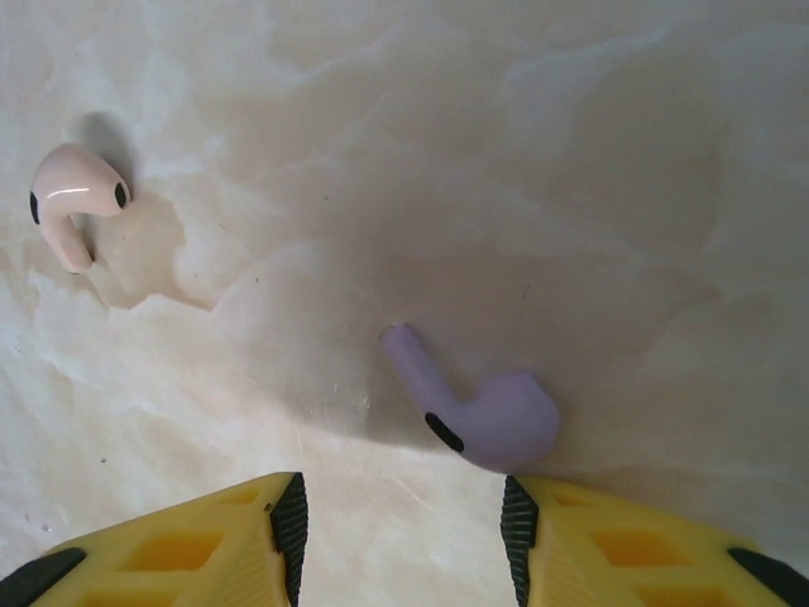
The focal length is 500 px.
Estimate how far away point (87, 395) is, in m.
0.14
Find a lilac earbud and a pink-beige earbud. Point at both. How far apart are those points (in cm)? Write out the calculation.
Lilac earbud: at (501, 430), depth ≈ 8.4 cm
Pink-beige earbud: at (73, 182), depth ≈ 9.8 cm
Gap across the image ≈ 9.4 cm
Depth gap = 9.8 - 8.4 = 1.4 cm
Straight-line distance = √(gap across the image² + depth gap²) = √(9.4² + 1.4²) = 9.5 cm
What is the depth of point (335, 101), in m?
0.08
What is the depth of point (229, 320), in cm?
10.7
